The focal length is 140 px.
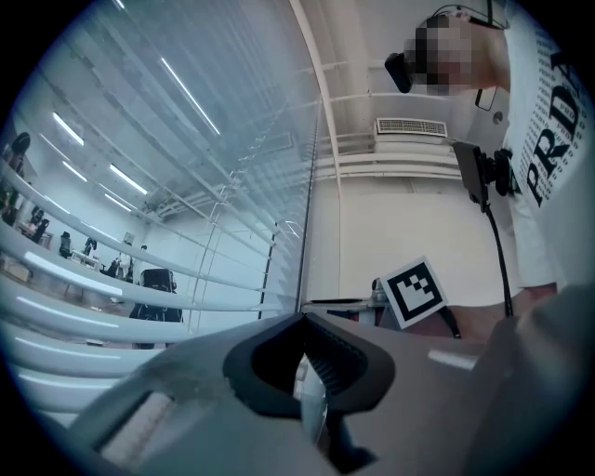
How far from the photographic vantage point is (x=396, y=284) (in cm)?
13.4

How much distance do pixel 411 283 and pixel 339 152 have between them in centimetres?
213.0

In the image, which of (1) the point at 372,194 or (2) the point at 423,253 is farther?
(1) the point at 372,194

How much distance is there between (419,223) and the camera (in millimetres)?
1478

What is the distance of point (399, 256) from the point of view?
4.606ft

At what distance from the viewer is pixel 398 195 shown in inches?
67.18

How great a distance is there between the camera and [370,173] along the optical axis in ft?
5.135

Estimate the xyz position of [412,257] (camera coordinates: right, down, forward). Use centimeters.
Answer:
(128.4, 21.2, 135.4)

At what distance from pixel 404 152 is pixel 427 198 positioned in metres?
0.784

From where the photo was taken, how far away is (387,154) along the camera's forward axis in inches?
52.85

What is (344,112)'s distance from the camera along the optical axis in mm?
1437

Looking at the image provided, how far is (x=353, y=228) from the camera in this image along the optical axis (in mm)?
1657

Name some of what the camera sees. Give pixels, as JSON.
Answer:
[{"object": "thin clear wand", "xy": [313, 397]}]

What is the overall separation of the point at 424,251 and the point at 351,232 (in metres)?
0.920

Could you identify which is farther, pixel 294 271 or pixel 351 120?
pixel 351 120

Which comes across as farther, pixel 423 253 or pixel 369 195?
pixel 369 195

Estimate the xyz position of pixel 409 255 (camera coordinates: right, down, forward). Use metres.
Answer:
(1.258, 0.181, 1.375)

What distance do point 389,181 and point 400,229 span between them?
82.3 centimetres
